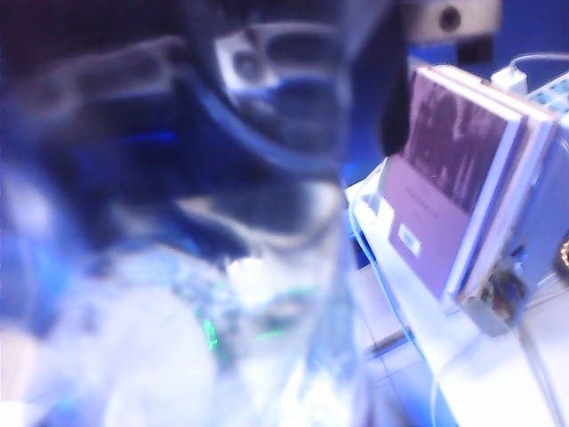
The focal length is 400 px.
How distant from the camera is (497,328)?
48.3cm

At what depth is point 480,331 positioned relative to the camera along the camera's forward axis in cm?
50.6

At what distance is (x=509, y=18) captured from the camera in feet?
2.021
